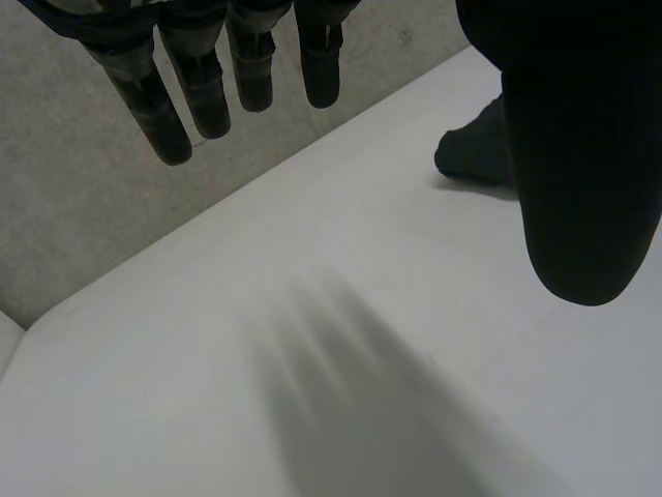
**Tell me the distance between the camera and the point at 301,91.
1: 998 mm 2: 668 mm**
2: 668 mm

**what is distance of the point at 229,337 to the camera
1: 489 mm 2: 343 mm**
2: 343 mm

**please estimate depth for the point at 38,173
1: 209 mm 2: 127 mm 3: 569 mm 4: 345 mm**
3: 569 mm

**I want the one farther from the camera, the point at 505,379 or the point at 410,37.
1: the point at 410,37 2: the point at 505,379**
1: the point at 410,37

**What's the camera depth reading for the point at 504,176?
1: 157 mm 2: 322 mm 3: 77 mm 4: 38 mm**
2: 322 mm

